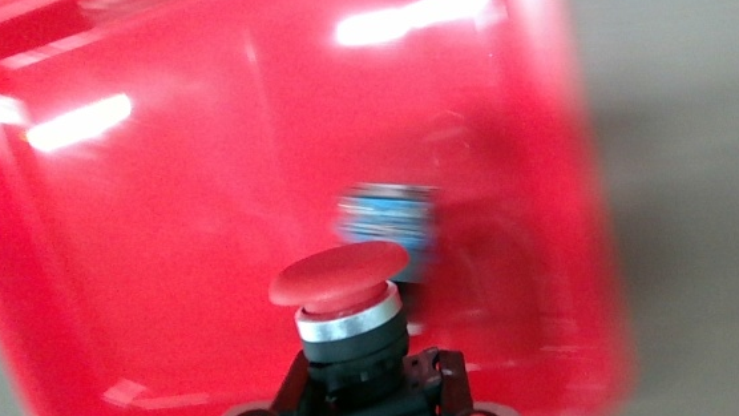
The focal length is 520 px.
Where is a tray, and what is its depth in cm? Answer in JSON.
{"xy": [181, 153], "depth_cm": 26.9}
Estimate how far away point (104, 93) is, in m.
0.27
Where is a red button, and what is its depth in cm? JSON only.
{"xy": [338, 275], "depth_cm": 14.2}
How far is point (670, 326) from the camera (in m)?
0.24
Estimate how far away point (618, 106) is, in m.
0.22
